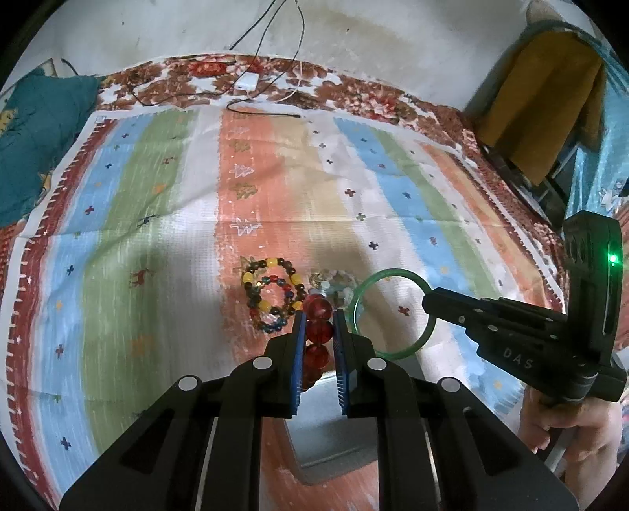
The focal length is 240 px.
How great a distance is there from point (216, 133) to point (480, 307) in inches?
20.70

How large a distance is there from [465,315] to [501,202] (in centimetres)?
91.0

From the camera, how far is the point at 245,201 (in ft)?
1.127

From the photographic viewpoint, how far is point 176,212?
0.283 m

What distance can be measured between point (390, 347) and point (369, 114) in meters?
0.771

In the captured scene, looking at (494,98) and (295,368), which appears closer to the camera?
(295,368)

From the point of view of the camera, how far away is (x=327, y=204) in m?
0.394

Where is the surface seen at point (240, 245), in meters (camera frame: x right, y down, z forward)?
(-0.103, -0.019, 0.303)

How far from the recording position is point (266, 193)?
1.205 ft

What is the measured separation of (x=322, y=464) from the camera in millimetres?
180

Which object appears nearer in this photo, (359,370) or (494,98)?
(359,370)

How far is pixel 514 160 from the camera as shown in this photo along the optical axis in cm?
79.9

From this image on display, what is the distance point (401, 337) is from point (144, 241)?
1.168ft

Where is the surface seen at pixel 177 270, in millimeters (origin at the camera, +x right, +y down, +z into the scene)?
(-170, 13, 255)

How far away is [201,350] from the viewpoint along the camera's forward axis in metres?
0.214

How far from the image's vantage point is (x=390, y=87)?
0.858m

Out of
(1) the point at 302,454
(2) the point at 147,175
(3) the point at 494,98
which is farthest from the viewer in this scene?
(3) the point at 494,98

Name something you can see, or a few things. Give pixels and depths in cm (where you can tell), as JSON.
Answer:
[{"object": "teal cushion", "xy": [35, 138]}, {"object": "yellow-brown cloth", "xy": [547, 98]}, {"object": "red bead bracelet", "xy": [317, 328]}, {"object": "striped cloth", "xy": [157, 236], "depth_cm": 26.3}]
